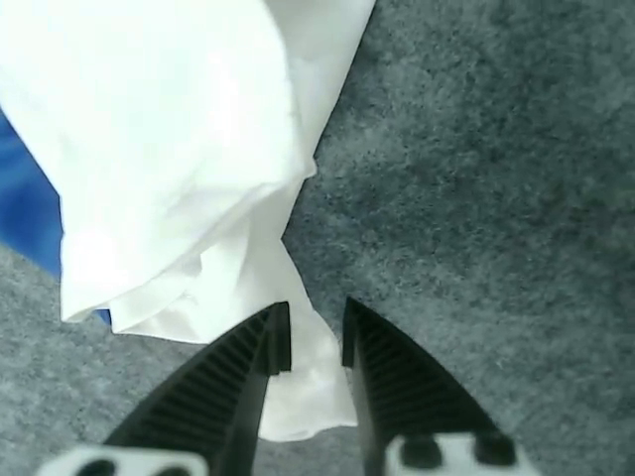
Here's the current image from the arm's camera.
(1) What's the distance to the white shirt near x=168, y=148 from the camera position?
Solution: 3.6 inches
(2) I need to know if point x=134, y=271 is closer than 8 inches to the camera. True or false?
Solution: true
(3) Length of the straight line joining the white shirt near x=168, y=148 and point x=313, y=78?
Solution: 2.3 inches
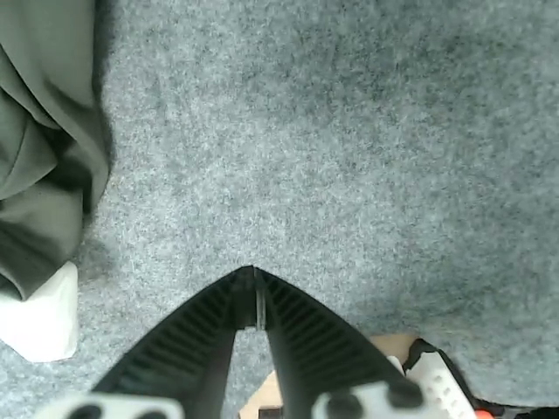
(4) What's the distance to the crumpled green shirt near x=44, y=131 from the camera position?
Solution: 6.8 inches
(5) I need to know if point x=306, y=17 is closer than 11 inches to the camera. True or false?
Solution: true
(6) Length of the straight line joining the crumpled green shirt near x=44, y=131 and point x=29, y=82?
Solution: 0.9 inches
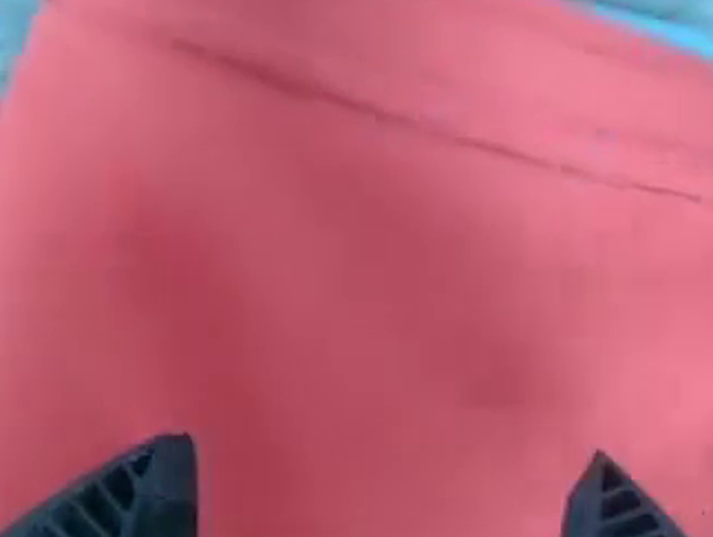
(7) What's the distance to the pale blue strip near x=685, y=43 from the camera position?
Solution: 7.9 inches
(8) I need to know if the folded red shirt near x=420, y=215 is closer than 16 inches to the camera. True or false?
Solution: true
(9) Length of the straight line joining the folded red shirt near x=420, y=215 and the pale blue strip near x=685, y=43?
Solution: 2.5 inches
